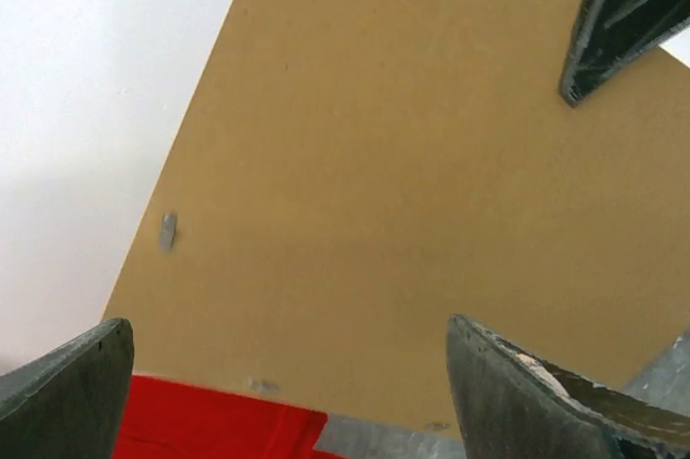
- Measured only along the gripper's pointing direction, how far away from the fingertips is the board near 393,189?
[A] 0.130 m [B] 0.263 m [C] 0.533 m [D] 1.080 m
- [A]
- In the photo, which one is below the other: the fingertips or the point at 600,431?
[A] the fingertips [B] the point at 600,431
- [B]
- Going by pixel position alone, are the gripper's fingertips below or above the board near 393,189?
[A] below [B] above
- [A]
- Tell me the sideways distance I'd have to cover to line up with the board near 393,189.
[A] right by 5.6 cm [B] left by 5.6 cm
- [A]
